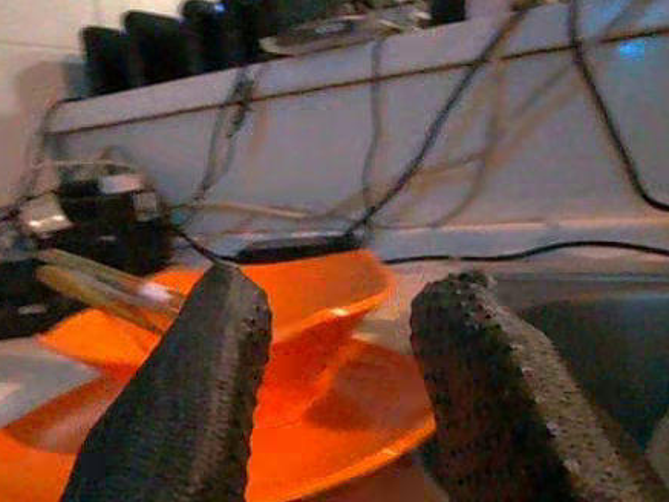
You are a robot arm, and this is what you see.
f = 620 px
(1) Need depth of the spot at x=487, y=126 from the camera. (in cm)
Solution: It's roughly 61 centimeters from the lens.
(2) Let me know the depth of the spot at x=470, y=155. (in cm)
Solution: Roughly 63 centimeters from the viewpoint.
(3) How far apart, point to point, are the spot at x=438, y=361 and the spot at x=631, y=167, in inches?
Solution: About 22 inches apart.
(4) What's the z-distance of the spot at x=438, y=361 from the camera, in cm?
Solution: Maybe 10 centimeters.
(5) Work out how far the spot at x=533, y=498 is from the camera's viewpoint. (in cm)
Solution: The depth is 7 centimeters.
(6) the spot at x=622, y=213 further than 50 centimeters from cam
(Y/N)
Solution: Y
